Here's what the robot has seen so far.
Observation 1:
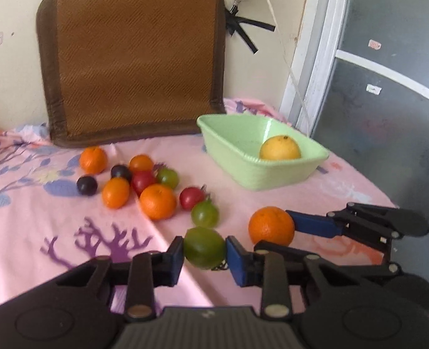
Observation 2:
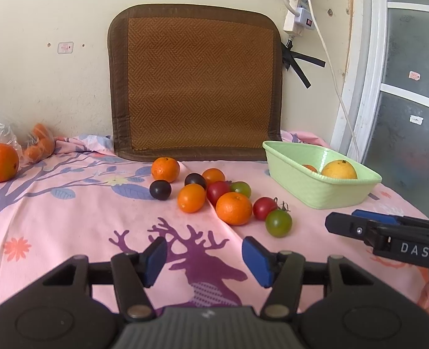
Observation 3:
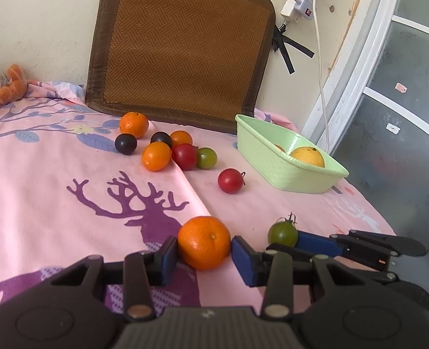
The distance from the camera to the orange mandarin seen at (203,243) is 0.139 m.
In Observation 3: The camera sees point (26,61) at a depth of 0.300 m.
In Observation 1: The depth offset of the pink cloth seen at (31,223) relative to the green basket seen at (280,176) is -0.112 m.
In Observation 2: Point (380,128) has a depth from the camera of 0.530 m.
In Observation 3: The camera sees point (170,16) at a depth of 0.371 m.
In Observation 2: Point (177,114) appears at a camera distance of 0.470 m.
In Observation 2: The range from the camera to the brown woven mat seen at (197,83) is 0.455 m.
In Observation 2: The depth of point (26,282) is 0.122 m.
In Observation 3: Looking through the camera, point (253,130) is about 0.328 m away.
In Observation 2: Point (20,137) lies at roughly 0.360 m from the camera.
